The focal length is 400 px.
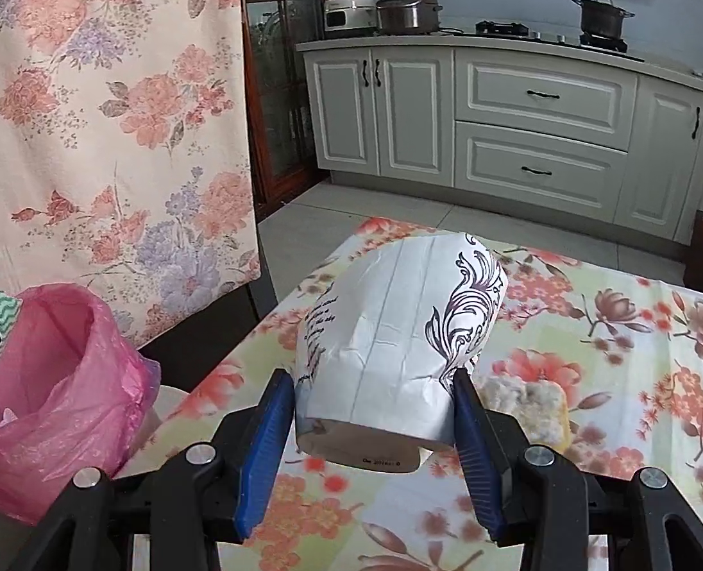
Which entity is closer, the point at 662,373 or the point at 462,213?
the point at 662,373

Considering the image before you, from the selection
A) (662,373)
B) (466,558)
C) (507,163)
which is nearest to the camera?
(466,558)

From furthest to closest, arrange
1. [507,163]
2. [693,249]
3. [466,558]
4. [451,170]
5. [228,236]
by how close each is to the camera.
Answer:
[451,170] > [507,163] > [693,249] > [228,236] > [466,558]

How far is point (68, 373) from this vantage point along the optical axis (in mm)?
391

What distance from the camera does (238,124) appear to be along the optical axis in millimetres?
626

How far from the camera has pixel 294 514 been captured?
0.23 m

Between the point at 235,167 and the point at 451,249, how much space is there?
2.009 ft

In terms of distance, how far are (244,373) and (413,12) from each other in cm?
173.1

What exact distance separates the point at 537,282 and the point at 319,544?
1.033ft

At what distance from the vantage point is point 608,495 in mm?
62

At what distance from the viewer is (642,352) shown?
279mm

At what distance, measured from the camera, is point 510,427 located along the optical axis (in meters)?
0.09

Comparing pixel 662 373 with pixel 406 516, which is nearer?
pixel 406 516

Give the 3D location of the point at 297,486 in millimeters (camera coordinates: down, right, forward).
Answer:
(135, -38, 241)

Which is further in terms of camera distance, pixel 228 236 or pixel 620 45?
pixel 620 45

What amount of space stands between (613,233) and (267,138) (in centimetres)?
172.5

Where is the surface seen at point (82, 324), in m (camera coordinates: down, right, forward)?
(0.042, -0.292, 0.355)

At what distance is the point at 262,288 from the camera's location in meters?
0.84

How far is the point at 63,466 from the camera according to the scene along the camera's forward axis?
0.674 feet

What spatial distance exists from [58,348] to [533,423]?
1.607ft

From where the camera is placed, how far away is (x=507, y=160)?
150.0 cm

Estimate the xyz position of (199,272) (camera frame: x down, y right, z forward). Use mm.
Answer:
(-23, -265, 655)

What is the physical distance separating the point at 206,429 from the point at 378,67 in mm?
1672
